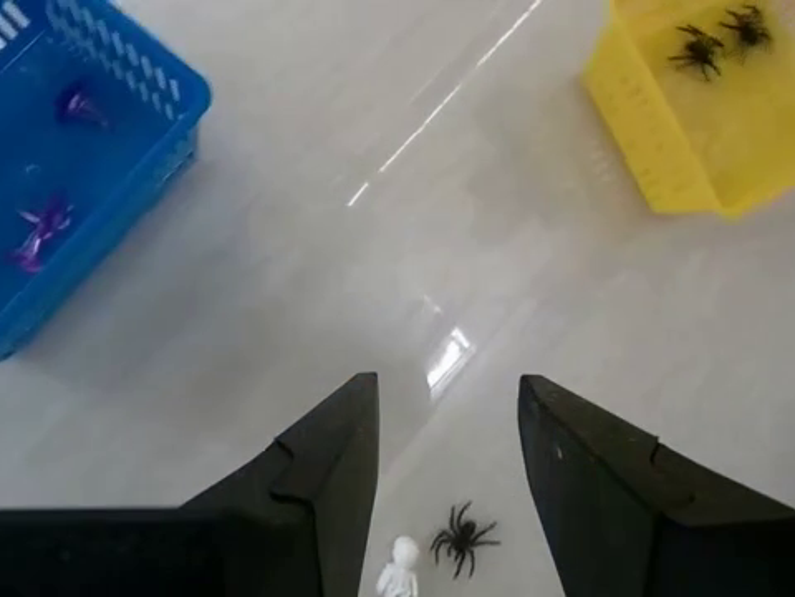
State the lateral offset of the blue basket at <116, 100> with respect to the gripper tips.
My estimate is 14.1 centimeters to the left.
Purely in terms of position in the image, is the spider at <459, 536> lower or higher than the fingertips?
The spider at <459, 536> is lower in the image.
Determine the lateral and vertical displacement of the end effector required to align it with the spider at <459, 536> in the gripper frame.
Translate 1.7 centimeters to the right and 13.7 centimeters down.
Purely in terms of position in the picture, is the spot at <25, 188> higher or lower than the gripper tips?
The spot at <25, 188> is higher in the picture.
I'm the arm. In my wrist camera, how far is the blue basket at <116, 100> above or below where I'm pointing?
Move 6.0 centimeters up.
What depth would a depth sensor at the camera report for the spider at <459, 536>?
Depth: 25.6 centimeters.
